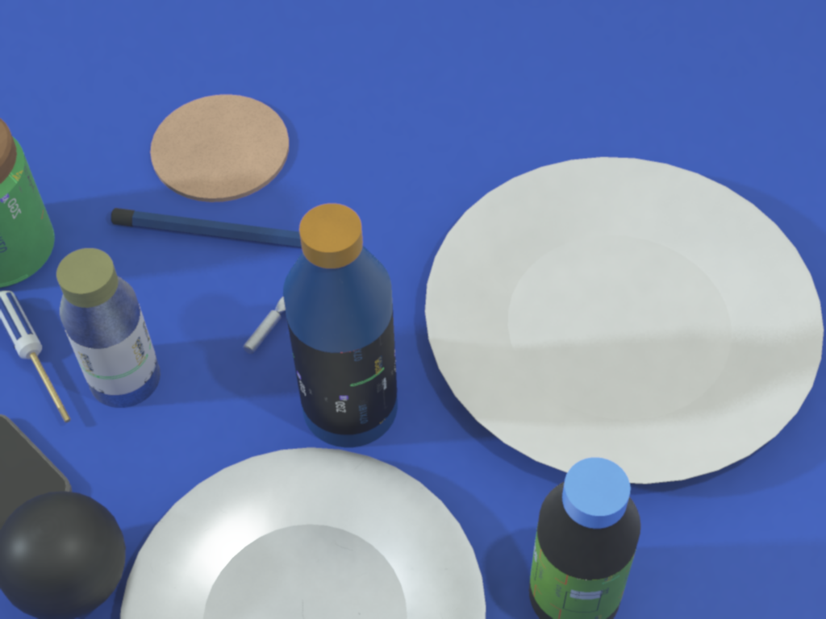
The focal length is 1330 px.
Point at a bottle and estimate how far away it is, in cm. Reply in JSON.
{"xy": [106, 330], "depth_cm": 71.7}
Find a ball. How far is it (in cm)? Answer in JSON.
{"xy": [60, 555], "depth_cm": 65.9}
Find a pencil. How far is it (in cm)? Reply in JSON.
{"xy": [205, 227], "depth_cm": 84.3}
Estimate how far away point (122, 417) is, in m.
0.776
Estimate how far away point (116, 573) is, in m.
0.683
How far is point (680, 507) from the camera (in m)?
0.737
